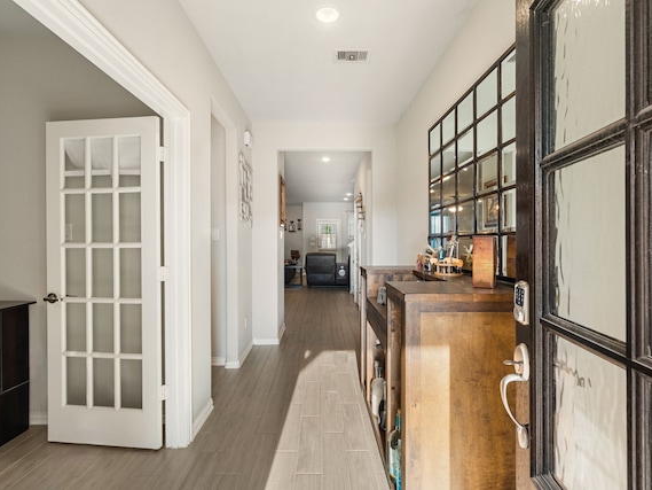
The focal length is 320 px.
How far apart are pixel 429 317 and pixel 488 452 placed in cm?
60

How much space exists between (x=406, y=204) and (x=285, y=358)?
200 centimetres

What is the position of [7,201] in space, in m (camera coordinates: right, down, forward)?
(-2.09, -0.29, 2.13)

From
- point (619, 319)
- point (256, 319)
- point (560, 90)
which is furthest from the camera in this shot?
point (256, 319)

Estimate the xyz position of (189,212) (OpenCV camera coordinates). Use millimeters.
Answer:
(-832, -196, 1976)

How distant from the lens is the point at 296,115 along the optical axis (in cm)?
354

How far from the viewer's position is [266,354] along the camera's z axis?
3.49m

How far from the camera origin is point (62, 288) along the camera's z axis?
1940mm

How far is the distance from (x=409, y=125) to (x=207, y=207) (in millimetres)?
2114

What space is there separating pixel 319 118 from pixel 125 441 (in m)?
3.28

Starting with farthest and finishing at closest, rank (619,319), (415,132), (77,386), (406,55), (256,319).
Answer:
(256,319), (415,132), (406,55), (77,386), (619,319)

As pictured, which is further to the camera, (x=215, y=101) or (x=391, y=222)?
(x=391, y=222)

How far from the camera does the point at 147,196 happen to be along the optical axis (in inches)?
74.4

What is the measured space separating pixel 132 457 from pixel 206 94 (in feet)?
7.70

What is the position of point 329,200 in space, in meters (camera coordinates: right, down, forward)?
(0.11, -1.42, 10.30)

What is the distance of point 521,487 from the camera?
766 millimetres

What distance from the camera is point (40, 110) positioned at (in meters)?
2.13

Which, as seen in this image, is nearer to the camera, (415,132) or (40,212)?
(40,212)

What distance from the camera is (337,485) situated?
5.33 ft

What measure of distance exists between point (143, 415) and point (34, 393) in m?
0.90

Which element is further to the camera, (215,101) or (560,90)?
(215,101)

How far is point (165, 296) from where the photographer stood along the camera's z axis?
1.92 meters

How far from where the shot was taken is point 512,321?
1337 millimetres
